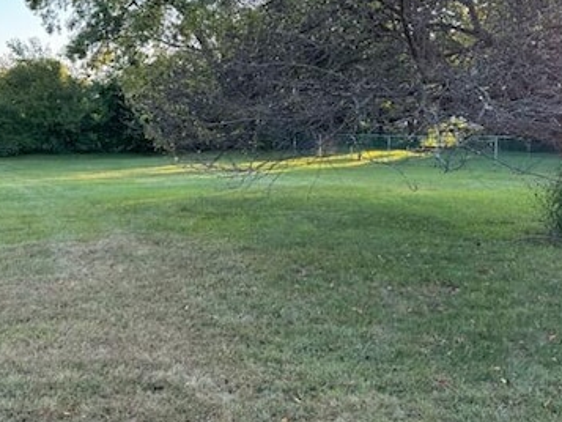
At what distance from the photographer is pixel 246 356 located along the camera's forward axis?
4088mm

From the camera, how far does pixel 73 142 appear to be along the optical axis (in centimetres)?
3326

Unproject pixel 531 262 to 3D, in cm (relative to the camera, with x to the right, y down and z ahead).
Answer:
(254, 51, 675)

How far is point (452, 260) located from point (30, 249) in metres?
4.65

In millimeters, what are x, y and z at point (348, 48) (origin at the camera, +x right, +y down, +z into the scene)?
(556, -1343, 5247)

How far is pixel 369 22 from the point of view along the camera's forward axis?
16.3 feet

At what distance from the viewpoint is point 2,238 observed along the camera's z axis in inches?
315

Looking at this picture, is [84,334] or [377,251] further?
[377,251]

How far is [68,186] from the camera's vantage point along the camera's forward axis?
52.4 ft

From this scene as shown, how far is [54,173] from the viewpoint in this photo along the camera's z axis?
21.7 meters

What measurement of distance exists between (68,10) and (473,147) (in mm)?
14289

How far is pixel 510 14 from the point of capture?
4.73 meters

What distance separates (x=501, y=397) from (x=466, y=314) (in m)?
1.52

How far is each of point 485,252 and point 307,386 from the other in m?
4.16

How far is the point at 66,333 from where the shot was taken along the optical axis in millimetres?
4476

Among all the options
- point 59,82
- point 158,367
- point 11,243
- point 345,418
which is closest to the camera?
point 345,418

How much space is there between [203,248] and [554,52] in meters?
4.44

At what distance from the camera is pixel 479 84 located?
159 inches

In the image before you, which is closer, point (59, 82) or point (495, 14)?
point (495, 14)

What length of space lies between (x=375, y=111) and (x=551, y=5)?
1.43 meters

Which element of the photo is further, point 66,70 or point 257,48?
point 66,70

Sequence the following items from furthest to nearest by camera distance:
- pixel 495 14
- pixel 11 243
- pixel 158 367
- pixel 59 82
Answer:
1. pixel 59 82
2. pixel 11 243
3. pixel 495 14
4. pixel 158 367

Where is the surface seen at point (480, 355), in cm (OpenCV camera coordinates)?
(125, 90, 422)
